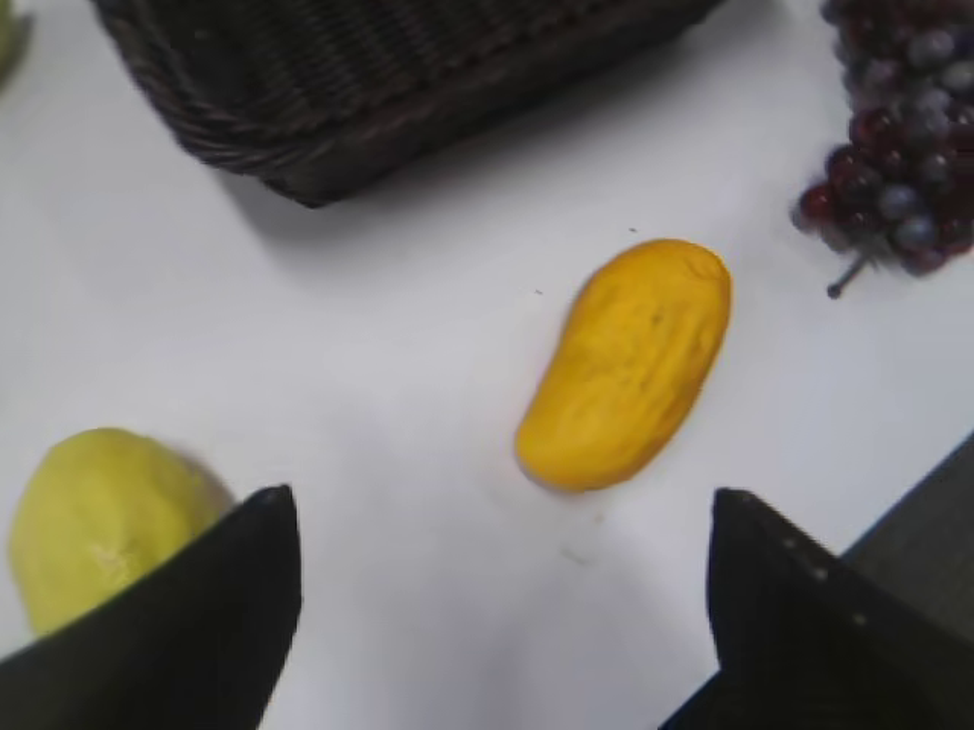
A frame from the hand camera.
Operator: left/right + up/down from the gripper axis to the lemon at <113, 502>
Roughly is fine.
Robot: The gripper should go 121 mm left and 57 mm down.
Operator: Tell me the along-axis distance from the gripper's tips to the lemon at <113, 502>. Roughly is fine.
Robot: Around 102 mm forward.
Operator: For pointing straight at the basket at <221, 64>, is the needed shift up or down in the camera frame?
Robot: Shift up.
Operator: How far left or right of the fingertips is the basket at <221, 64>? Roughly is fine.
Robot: It comes to 128 mm left.
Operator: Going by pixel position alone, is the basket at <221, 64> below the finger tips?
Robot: No.
